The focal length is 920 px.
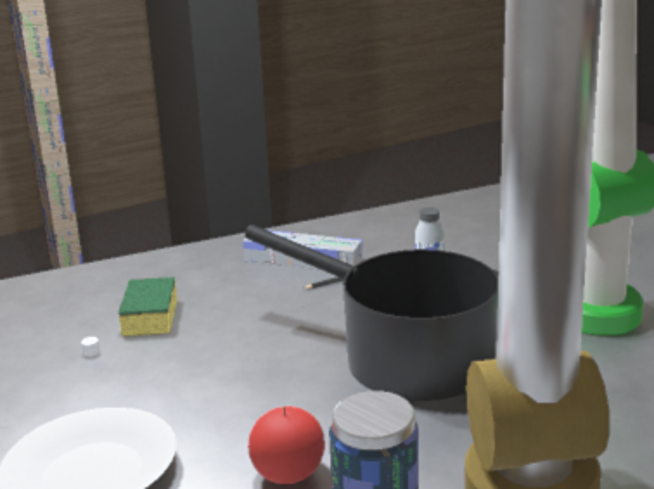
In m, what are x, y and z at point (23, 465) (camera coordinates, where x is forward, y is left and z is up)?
(1.041, 0.326, -0.238)

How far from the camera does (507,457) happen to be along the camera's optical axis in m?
0.889

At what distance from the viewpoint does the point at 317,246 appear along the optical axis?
1480mm

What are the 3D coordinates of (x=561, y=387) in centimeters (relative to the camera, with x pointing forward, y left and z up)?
(88.0, -22.6, -13.9)

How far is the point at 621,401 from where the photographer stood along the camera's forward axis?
3.637ft

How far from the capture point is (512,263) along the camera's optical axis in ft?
2.766

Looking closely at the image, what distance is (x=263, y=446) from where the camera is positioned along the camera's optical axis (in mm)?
973

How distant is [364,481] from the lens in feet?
2.941

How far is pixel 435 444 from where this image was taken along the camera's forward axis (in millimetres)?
1053

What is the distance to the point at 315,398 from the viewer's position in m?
1.153

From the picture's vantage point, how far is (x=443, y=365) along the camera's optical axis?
3.657 feet

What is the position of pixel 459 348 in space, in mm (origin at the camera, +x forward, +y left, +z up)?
(1111, -160, -126)
